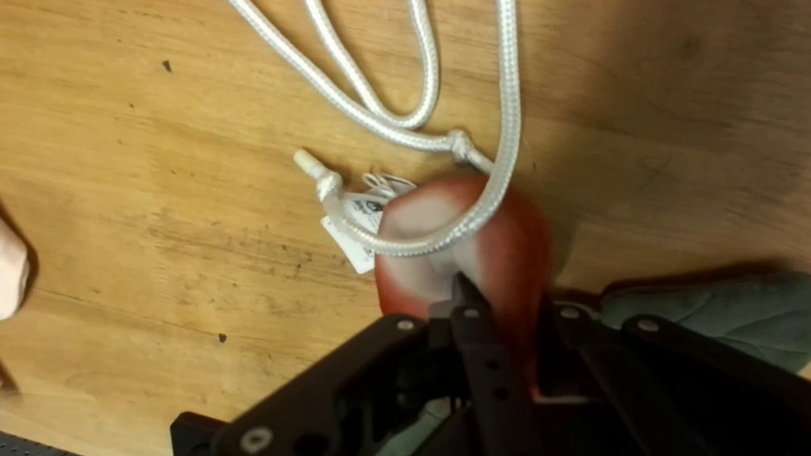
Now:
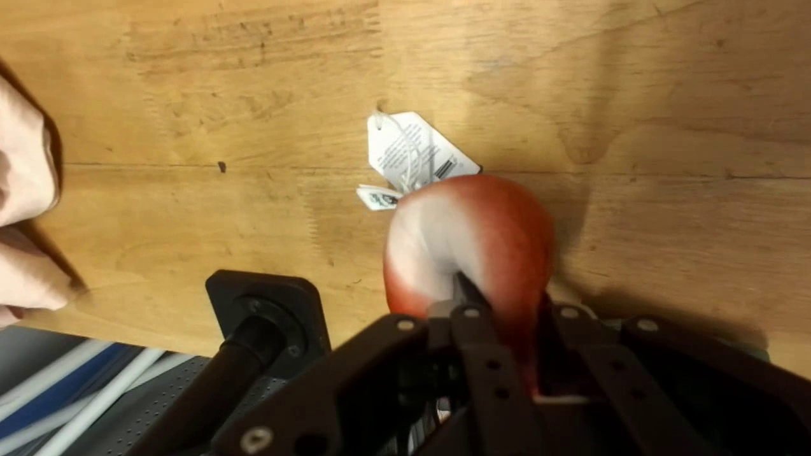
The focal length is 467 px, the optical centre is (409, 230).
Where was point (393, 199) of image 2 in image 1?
hidden
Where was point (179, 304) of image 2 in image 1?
[129, 427]
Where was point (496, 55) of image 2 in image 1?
hidden
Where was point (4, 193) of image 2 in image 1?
out of view
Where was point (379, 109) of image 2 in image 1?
hidden
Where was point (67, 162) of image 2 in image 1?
[39, 288]
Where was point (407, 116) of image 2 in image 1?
hidden
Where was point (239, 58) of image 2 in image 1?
[271, 267]
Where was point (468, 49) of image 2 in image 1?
hidden
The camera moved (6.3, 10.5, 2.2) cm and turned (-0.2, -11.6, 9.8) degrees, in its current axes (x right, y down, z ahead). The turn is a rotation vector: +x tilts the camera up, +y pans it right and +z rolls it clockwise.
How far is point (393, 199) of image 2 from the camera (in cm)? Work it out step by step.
Same point in image 1: hidden, so can't triangulate
Depth by eye ≈ 22.9 cm
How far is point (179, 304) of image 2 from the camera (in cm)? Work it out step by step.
Same point in image 1: (129, 427)
Lens distortion: small
Corrected for the turn = (129, 427) rotated by (0.2, 11.6, -9.8) degrees = (278, 442)
Disparity in y = 442 - 304 = 138 px
Pixels from centre = 442 - 230 = 212 px
Depth = (focal length × move down - pixels from centre × move ahead) / disparity = (467 × 10.5 - 212 × 2.2) / 138 = (4903.5 - 466.4) / 138 = 4437.1 / 138 = 32.2 cm
